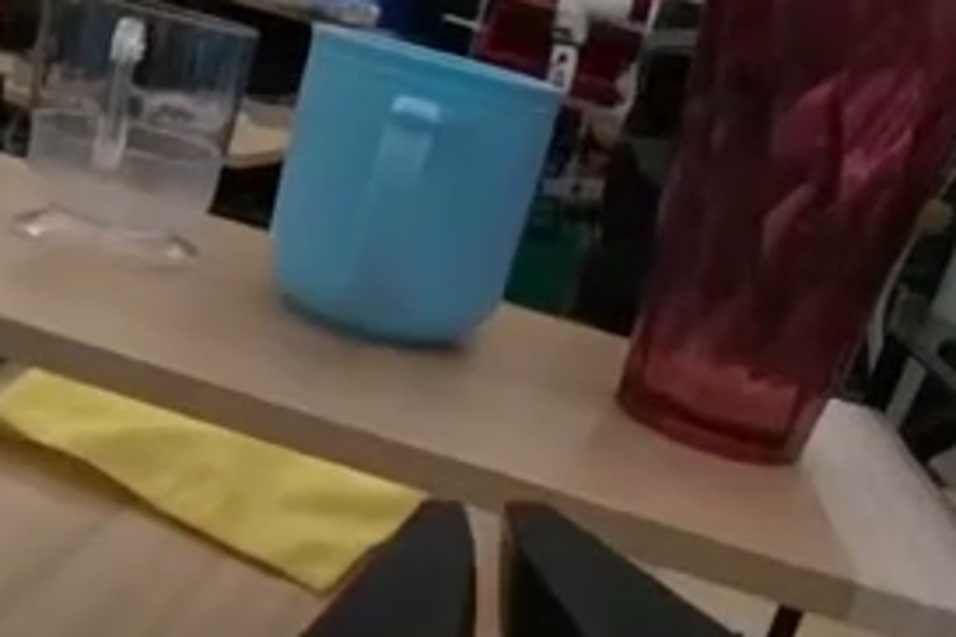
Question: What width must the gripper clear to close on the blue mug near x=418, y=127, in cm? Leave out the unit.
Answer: 8.1

